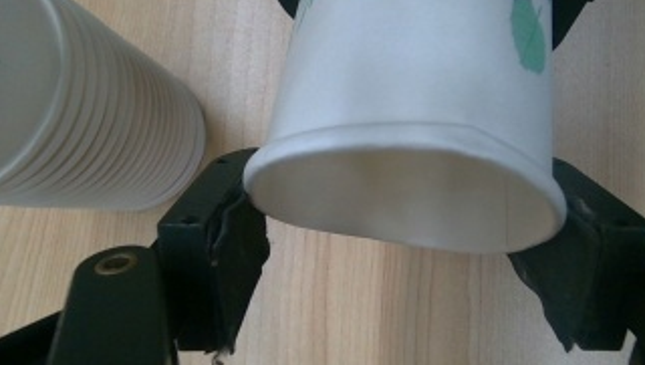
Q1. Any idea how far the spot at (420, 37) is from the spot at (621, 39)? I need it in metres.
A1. ~0.202 metres

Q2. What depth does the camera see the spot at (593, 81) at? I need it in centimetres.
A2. ~20.3 centimetres

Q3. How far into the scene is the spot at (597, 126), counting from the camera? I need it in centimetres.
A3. ~20.0 centimetres

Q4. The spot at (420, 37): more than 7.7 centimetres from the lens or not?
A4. no

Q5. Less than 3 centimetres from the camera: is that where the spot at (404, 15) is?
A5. no

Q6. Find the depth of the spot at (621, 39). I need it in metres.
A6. ~0.203 metres

